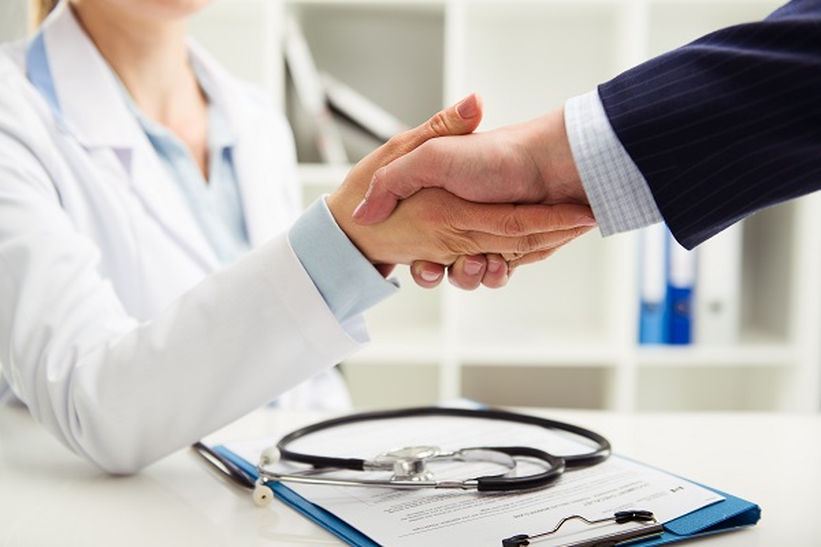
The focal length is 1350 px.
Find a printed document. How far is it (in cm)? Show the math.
Pixel: (480, 508)
Opposite edges: (226, 446), (719, 499)
Span in the image = sqrt((719 - 226)^2 + (499 - 446)^2) = 496 px
Real span ≈ 30.6 cm
Distance = focal length * real span / span in the image = 1350 * 30.6 / 496 = 83.3 cm
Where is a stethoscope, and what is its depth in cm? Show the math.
Pixel: (412, 457)
Opposite edges: (211, 461), (609, 449)
Span in the image = sqrt((609 - 211)^2 + (461 - 449)^2) = 398 px
Real span ≈ 25.6 cm
Distance = focal length * real span / span in the image = 1350 * 25.6 / 398 = 86.8 cm
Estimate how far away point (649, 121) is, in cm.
82.8
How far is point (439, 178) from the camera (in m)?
0.939
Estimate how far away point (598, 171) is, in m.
0.866
